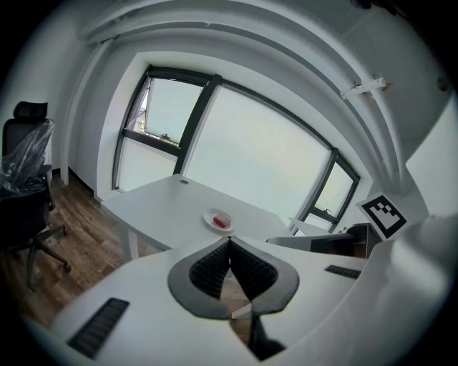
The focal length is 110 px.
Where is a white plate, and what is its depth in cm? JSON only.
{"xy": [212, 212], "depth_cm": 48.1}
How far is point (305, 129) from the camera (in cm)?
100.5
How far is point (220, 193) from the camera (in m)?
0.77
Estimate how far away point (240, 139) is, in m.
1.05
